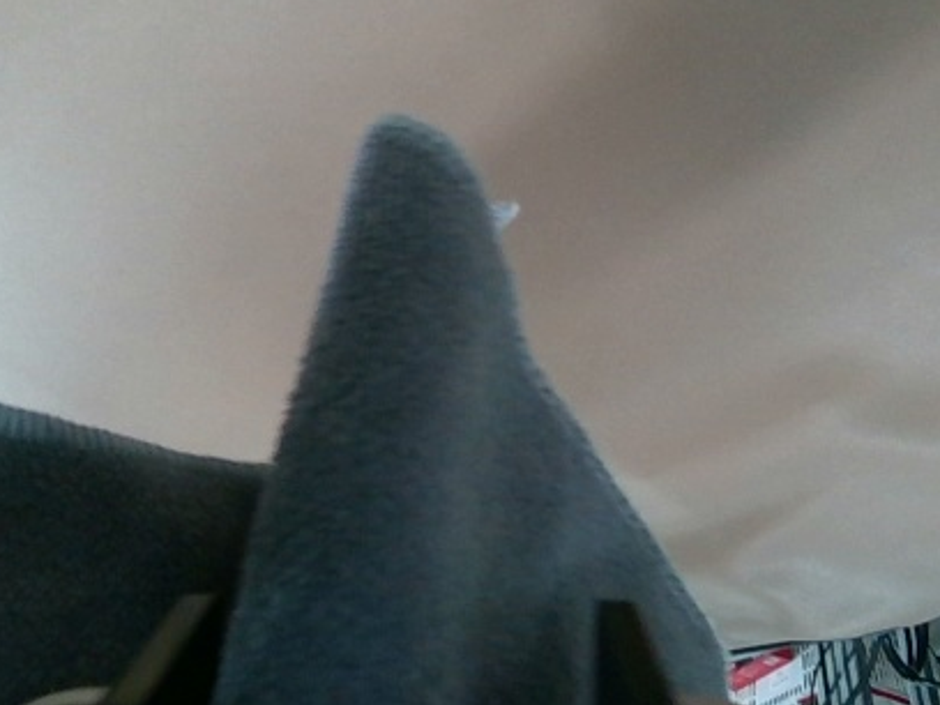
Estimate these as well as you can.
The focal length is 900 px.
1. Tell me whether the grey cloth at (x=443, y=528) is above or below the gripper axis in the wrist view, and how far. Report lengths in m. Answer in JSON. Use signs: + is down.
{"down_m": -0.026}
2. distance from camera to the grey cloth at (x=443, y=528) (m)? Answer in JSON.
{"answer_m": 0.146}
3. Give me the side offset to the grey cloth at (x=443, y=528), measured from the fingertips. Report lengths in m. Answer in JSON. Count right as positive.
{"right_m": 0.006}
